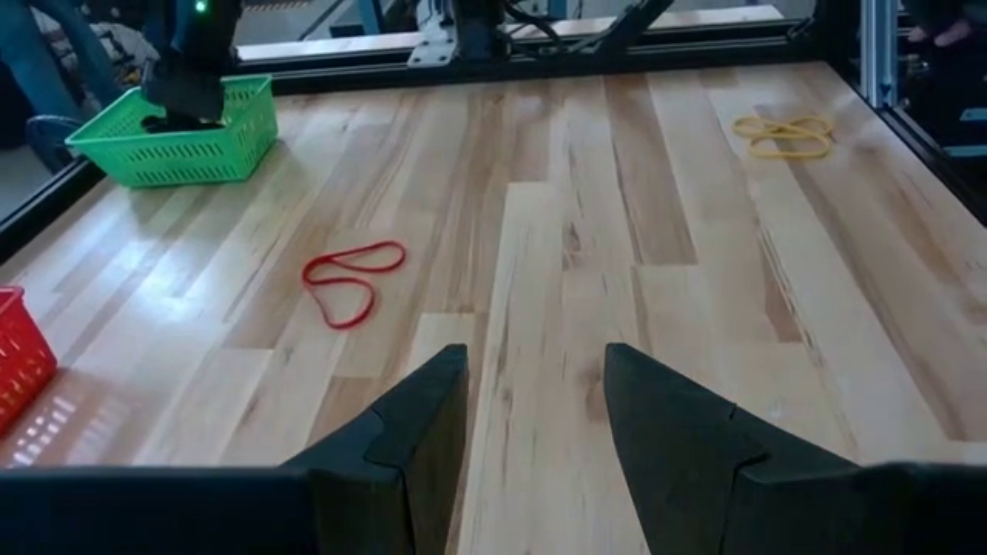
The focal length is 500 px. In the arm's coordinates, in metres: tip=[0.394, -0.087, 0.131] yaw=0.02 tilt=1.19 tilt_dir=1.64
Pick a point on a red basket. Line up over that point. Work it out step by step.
Red basket: pixel (28, 364)
Where the gripper would land: below the picture
Gap right in the picture ≈ -0.304 m
Gap up in the picture ≈ 0.117 m
Picture right, in the arm's axes = (cos(yaw), sin(yaw)) = (cos(0.02), sin(0.02)) = (1.000, 0.020)
Picture up, in the arm's axes = (-sin(yaw), cos(yaw)) = (-0.020, 1.000)
Move = gap right × picture right + gap up × picture up = -0.304 × (1.000, 0.020) + 0.117 × (-0.020, 1.000) = (-0.306, 0.111) m
Target = tip + move = (0.394, -0.087) + (-0.306, 0.111) = (0.088, 0.024) m
Distance to move = √((-0.306)² + 0.111²) = 0.326 m
Already lined up (within 0.02 m)? 0.326 ≥ 0.02, so no
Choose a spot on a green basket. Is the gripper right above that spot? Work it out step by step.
Green basket: pixel (193, 156)
Where the gripper would land: below the picture
Gap right in the picture ≈ -0.289 m
Gap up in the picture ≈ 0.329 m
Picture right, in the arm's axes = (cos(yaw), sin(yaw)) = (cos(0.02), sin(0.02)) = (1.000, 0.020)
Picture up, in the arm's axes = (-sin(yaw), cos(yaw)) = (-0.020, 1.000)
Move = gap right × picture right + gap up × picture up = -0.289 × (1.000, 0.020) + 0.329 × (-0.020, 1.000) = (-0.296, 0.323) m
Target = tip + move = (0.394, -0.087) + (-0.296, 0.323) = (0.098, 0.236) m
Distance to move = √((-0.296)² + 0.323²) = 0.438 m
Lined up (within 0.02 m)? 0.438 ≥ 0.02, so no
